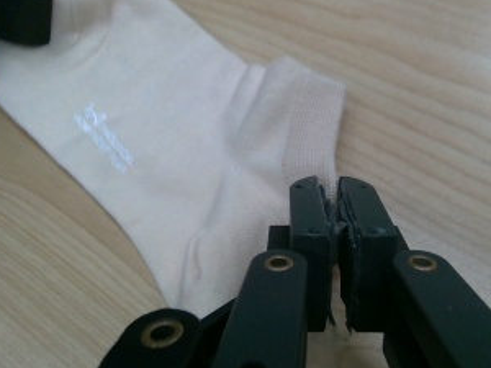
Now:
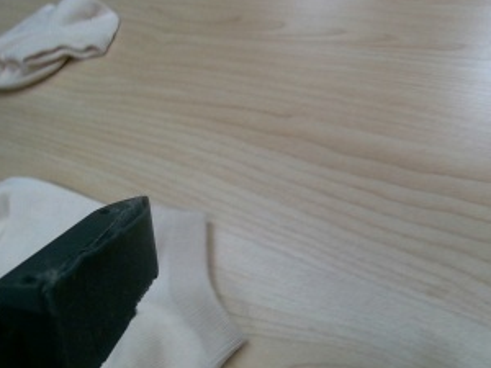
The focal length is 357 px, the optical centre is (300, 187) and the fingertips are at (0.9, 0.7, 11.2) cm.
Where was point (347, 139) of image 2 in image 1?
[436, 56]
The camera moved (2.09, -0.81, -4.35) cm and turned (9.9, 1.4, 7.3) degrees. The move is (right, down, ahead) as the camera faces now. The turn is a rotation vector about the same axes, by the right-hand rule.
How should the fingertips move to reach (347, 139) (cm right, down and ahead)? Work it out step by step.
In image 1: (436, 56)
Lens distortion: small
Without the rotation = (436, 56) rotated by (-9.9, -1.4, -7.3) degrees = (407, 109)
Parallax in x = 407 - 347 = 60 px
Pixels from centre = 407 - 300 = 107 px
Depth = (focal length * move right - pixels from centre * move ahead) / parallax = (357 * 2.09 - 107 * (-4.35)) / 60 = (746.13 - (-465.45)) / 60 = 1211.58 / 60 = 20.2 cm
Right of the camera = (x - centre x) * depth / focal length = (347 - 300) * 20.2 / 357 = 2.7 cm
Down from the camera = (y - centre y) * depth / focal length = (139 - 187) * 20.2 / 357 = -2.7 cm
From the fingertips = (right, down, depth) - fingertips = (2.7, -2.7, 20.2) - (0.9, 0.7, 11.2) = (1.8, -3.4, 9.0) cm
Would the fingertips close on that exact spot? no
